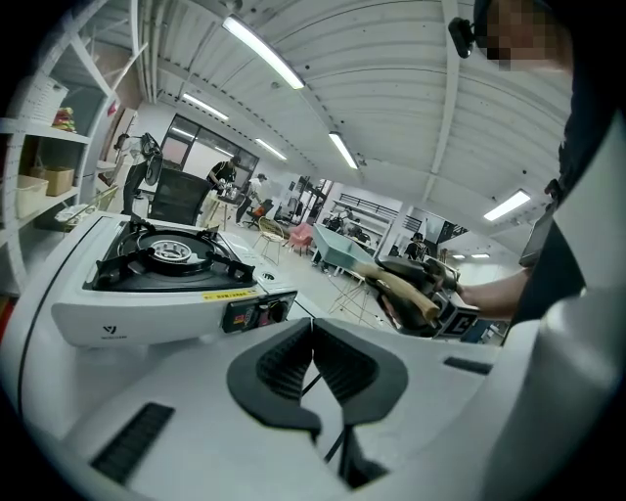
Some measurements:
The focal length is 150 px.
Input: Depth difference? the spot at pixel <350, 163> vs. the spot at pixel <424, 155>.
[1] 0.4 m
[2] 0.9 m
[3] 1.9 m
Output: 2
Input: Could you check if the spot at pixel <438, 196> is closer to the camera than 1 m?
[1] Yes
[2] No
Output: 2
Input: Please report the distance between the lens and the spot at pixel <335, 159>.
[1] 2.5 m
[2] 3.7 m
Output: 2
Input: I'd like the distance from the camera to the spot at pixel <287, 271>.
[1] 1.2 m
[2] 2.6 m
[3] 12.3 m
[4] 5.6 m
Output: 2
Input: In this picture, how far from the camera is the spot at pixel <376, 163>?
[1] 4.5 m
[2] 2.9 m
[3] 1.9 m
Output: 2
Input: I need to know: is the spot at pixel <309, 144> over 2 m from the camera?
[1] No
[2] Yes
Output: 2
Input: Can you measure the spot at pixel <376, 163> to the spot at pixel <335, 159>?
[1] 1.2 m
[2] 0.7 m
[3] 0.4 m
Output: 1
Input: How far from the spot at pixel <287, 271> is the spot at pixel <424, 155>?
[1] 3.1 m
[2] 4.9 m
Output: 1
